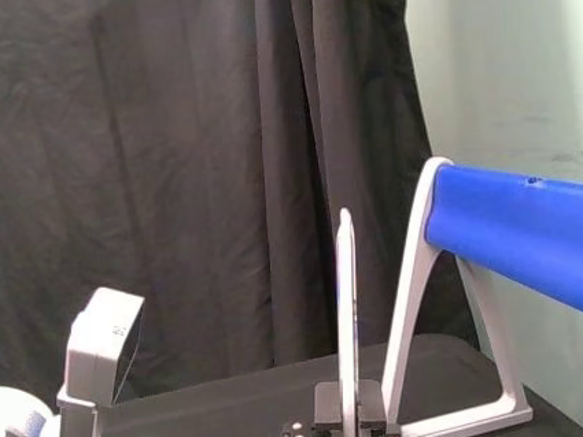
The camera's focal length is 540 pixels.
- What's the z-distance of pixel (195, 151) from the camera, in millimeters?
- 1163mm.
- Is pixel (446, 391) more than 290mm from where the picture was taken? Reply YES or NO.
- YES.
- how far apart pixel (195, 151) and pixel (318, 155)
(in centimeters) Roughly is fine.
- 33cm.
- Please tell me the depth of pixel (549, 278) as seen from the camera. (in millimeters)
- 318mm.
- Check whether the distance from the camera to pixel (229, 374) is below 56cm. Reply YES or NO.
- NO.
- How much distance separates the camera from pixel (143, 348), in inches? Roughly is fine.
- 50in.
